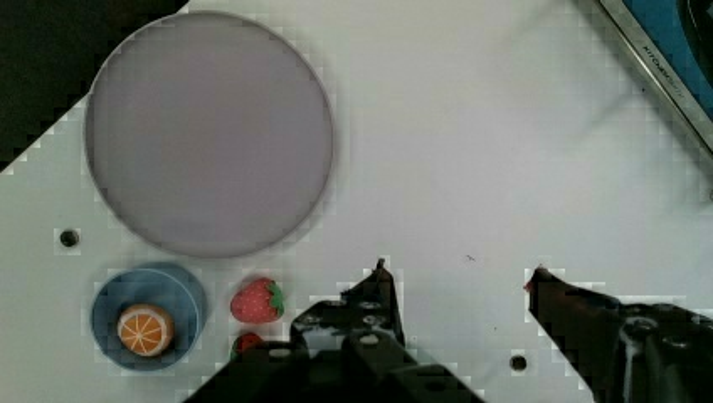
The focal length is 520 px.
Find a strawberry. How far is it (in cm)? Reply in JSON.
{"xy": [256, 301], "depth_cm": 52.3}
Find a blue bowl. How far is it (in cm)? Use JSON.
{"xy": [180, 294], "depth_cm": 53.0}
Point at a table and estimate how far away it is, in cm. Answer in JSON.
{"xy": [470, 168], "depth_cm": 54.3}
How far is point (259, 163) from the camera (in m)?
0.525
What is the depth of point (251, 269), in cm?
54.4
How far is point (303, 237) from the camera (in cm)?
54.2
